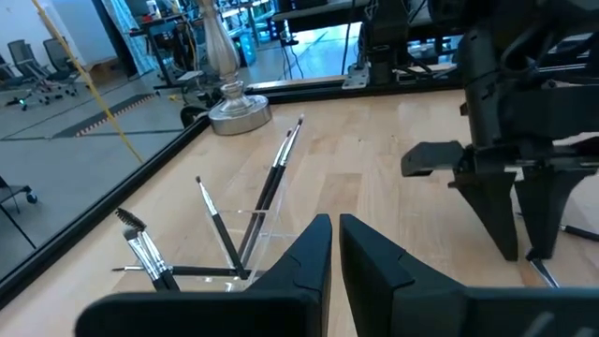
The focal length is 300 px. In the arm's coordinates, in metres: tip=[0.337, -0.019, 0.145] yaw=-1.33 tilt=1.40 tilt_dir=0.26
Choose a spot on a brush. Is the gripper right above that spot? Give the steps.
Brush: pixel (167, 279)
Going straight down, the gripper lands: below the picture
Error right in the picture ≈ -0.109 m
Error up in the picture ≈ 0.050 m
Picture right, in the arm's axes = (cos(yaw), sin(yaw)) = (cos(-1.33), sin(-1.33)) = (0.238, -0.971)
Picture up, in the arm's axes = (-sin(yaw), cos(yaw)) = (0.971, 0.238)
Move = error right * picture right + error up * picture up = -0.109 * (0.238, -0.971) + 0.050 * (0.971, 0.238) = (0.023, 0.118) m
Target = tip + move = (0.337, -0.019) + (0.023, 0.118) = (0.360, 0.099) m
Length of the move = sqrt(0.023^2 + 0.118^2) = 0.120 m
Lined up (within 0.02 m)? 0.120 >= 0.02, so no
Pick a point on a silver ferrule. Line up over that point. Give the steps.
Silver ferrule: pixel (144, 256)
Going straight down, the gripper lands: below the picture
Error right in the picture ≈ -0.122 m
Error up in the picture ≈ 0.058 m
Picture right, in the arm's axes = (cos(yaw), sin(yaw)) = (cos(-1.33), sin(-1.33)) = (0.238, -0.971)
Picture up, in the arm's axes = (-sin(yaw), cos(yaw)) = (0.971, 0.238)
Move = error right * picture right + error up * picture up = -0.122 * (0.238, -0.971) + 0.058 * (0.971, 0.238) = (0.027, 0.132) m
Target = tip + move = (0.337, -0.019) + (0.027, 0.132) = (0.364, 0.113) m
Length of the move = sqrt(0.027^2 + 0.132^2) = 0.135 m
Already lined up (within 0.02 m)? 0.135 >= 0.02, so no
